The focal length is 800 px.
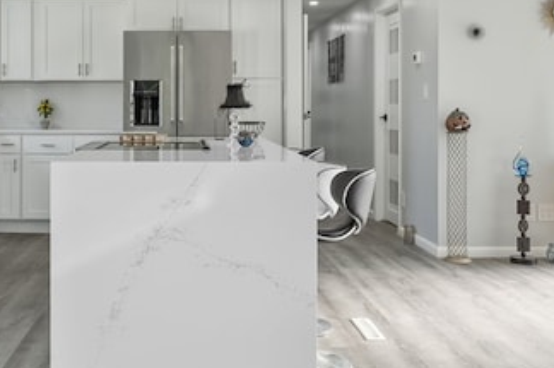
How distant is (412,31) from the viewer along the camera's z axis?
269 inches

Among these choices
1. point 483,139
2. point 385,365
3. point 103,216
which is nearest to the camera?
point 103,216

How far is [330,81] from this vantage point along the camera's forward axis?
423 inches

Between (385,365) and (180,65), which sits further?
(180,65)

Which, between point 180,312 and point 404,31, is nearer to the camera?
point 180,312

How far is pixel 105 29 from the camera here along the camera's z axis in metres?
7.17

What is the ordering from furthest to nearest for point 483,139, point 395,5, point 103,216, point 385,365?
1. point 395,5
2. point 483,139
3. point 385,365
4. point 103,216

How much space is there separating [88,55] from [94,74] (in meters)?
0.18

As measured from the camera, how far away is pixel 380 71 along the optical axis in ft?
26.6

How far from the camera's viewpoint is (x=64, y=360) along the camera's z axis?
305 centimetres

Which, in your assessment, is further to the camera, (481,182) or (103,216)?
(481,182)

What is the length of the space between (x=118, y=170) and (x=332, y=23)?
807 centimetres

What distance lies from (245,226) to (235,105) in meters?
1.45

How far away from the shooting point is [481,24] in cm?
620

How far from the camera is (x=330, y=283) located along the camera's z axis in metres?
5.24

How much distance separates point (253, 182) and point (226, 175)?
11 cm

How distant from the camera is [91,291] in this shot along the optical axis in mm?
3047

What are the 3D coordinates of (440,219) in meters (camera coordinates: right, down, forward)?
(1.21, 0.26, 6.26)

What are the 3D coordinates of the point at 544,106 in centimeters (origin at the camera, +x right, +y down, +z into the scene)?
(200, -59, 632)

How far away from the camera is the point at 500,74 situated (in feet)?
20.5

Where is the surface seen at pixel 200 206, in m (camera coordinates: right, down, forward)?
(-0.29, 0.09, 3.05)

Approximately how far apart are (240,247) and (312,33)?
31.7 feet

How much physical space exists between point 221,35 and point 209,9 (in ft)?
1.10
